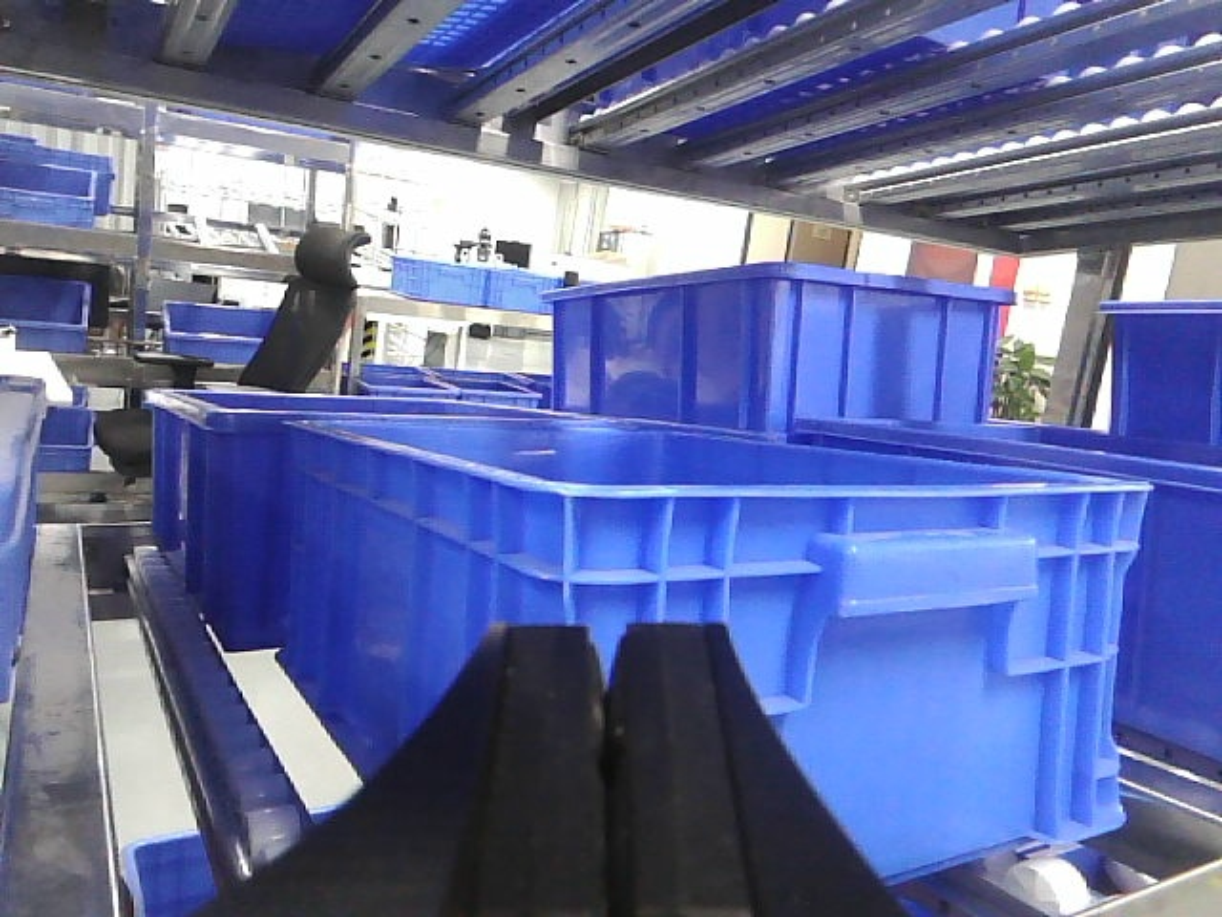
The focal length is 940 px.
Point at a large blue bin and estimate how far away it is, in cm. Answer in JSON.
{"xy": [757, 344], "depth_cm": 88.7}
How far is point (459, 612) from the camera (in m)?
0.355
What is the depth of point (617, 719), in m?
0.095
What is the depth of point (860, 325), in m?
0.924
